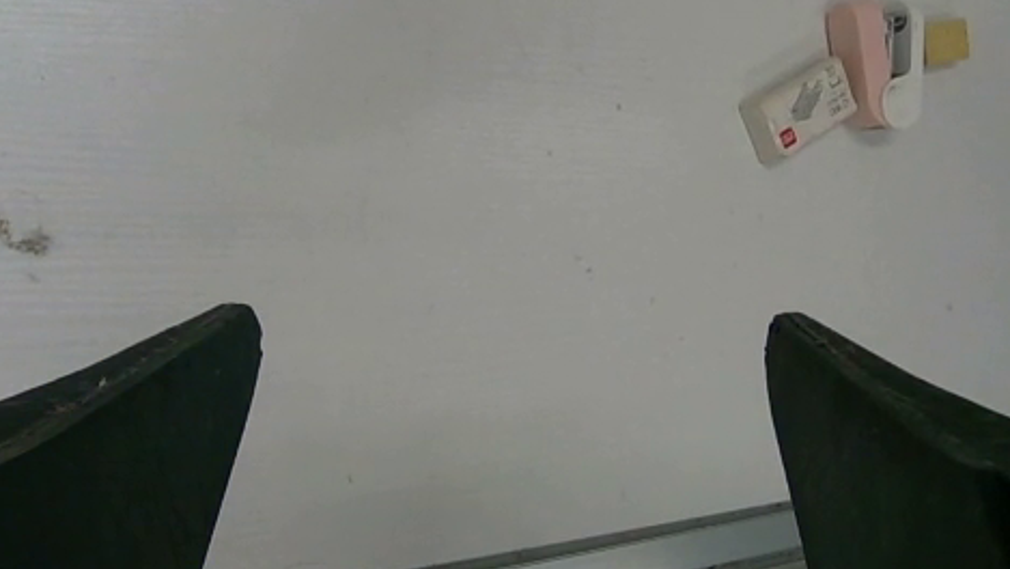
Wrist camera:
width of the white eraser = 3 cm
the white eraser distance from lens = 39 cm
